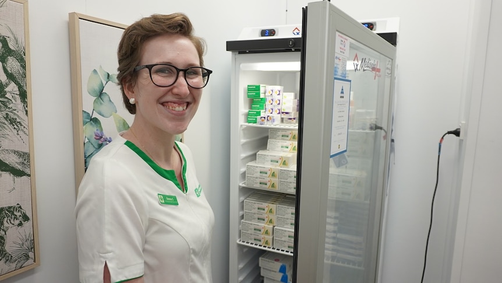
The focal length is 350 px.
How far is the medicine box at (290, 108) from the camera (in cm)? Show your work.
Edge pixels: (281, 107), (297, 108)
Actual span: about 10.2 cm
Apparent span = sqrt((297 - 281)^2 + (108 - 107)^2) = 16 px
Depth = focal length * actual span / apparent span = 350 * 10.2 / 16 = 223.1 cm
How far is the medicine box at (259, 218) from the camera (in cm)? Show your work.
Edge pixels: (243, 216), (275, 220)
Actual span: about 21.2 cm
Apparent span = sqrt((275 - 243)^2 + (220 - 216)^2) = 32 px
Depth = focal length * actual span / apparent span = 350 * 21.2 / 32 = 231.9 cm
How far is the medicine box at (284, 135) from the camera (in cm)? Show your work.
Edge pixels: (268, 134), (297, 135)
Actual span: about 18.9 cm
Apparent span = sqrt((297 - 268)^2 + (135 - 134)^2) = 29 px
Depth = focal length * actual span / apparent span = 350 * 18.9 / 29 = 228.1 cm
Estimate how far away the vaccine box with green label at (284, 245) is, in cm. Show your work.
Edge pixels: (273, 244), (293, 246)
Actual span: about 12.7 cm
Apparent span = sqrt((293 - 273)^2 + (246 - 244)^2) = 20 px
Depth = focal length * actual span / apparent span = 350 * 12.7 / 20 = 222.2 cm
